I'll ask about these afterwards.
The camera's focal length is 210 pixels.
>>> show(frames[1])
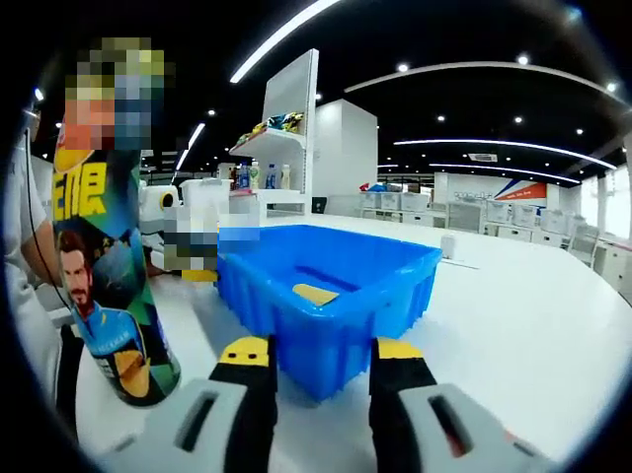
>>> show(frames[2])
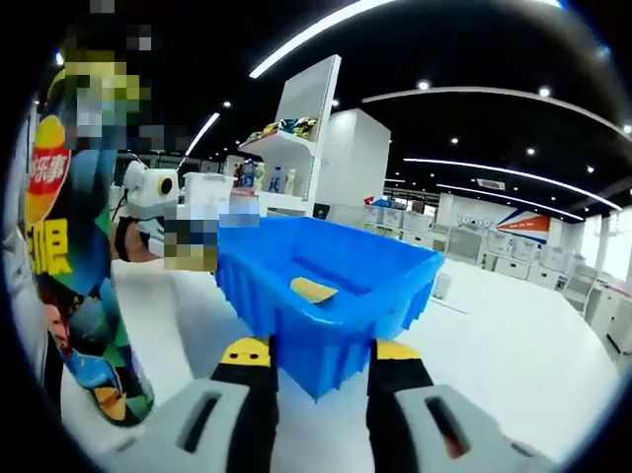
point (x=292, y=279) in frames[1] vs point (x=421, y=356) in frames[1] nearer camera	Point (x=421, y=356) in frames[1].
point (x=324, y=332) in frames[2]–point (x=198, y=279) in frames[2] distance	0.324 meters.
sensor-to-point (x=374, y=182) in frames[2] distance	3.358 meters.
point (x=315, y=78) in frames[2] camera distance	1.259 meters.
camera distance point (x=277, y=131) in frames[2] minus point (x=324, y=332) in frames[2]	0.964 meters.
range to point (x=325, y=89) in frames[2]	1.180 meters.
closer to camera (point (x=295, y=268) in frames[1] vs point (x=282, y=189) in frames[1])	Point (x=295, y=268) in frames[1].
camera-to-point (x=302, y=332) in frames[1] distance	0.084 meters.
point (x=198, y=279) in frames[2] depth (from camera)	0.309 meters.
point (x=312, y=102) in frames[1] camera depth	1.214 meters.
